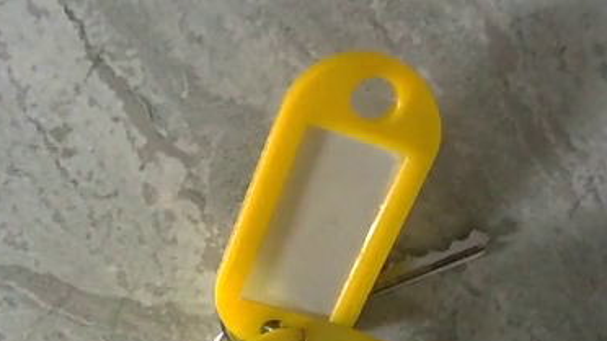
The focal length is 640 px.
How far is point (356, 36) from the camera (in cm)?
9.2
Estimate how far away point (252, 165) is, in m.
0.10
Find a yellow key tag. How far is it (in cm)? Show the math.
Pixel: (340, 173)
Opposite edges: (255, 173), (398, 232)
Size in the image = sqrt((398 - 255)^2 + (232 - 173)^2) = 155 px
Real size ≈ 2.2 cm
Depth = focal length * real size / size in the image = 640 * 2.2 / 155 = 9.1 cm
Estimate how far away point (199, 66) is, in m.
0.09
